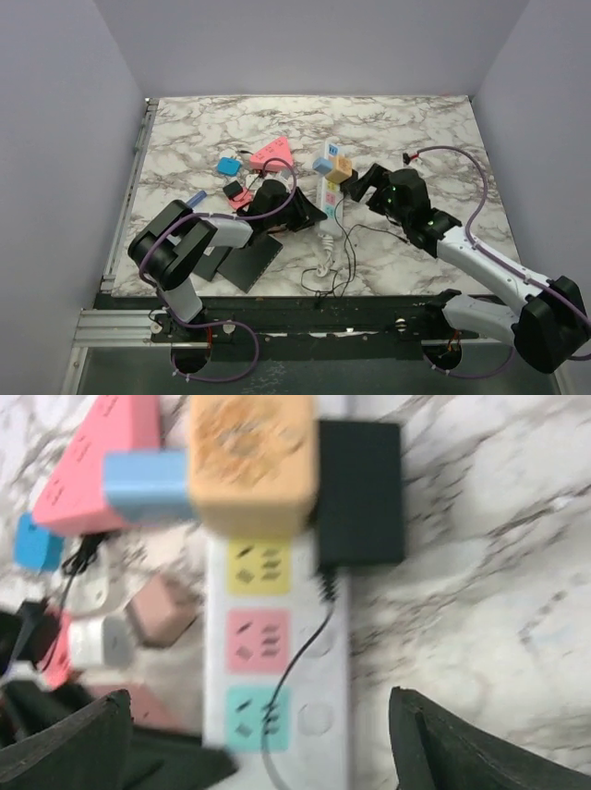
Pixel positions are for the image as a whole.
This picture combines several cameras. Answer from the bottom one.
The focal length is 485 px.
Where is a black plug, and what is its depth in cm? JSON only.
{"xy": [359, 492], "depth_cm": 22.2}
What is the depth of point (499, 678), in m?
0.24
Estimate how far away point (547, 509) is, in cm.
23.0
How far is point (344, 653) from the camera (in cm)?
25.9
